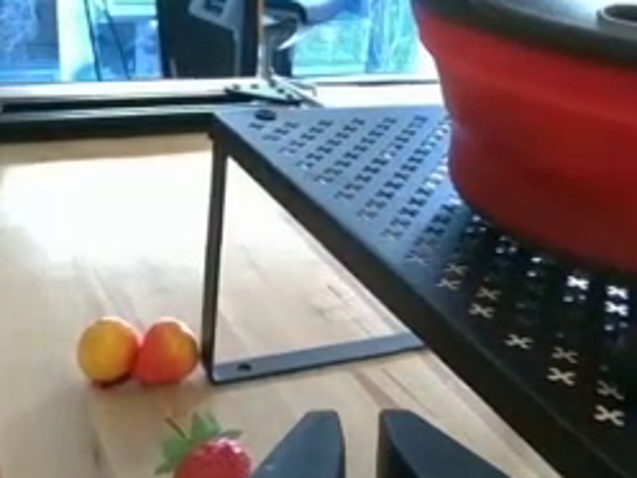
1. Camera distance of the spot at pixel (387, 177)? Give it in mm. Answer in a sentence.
I'd say 301 millimeters.
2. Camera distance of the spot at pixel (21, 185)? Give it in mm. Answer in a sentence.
I'd say 632 millimeters.
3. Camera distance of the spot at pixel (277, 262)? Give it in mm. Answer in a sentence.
I'd say 542 millimeters.
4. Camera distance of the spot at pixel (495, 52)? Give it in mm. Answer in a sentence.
I'd say 212 millimeters.
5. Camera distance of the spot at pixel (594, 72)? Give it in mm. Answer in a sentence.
I'd say 191 millimeters.
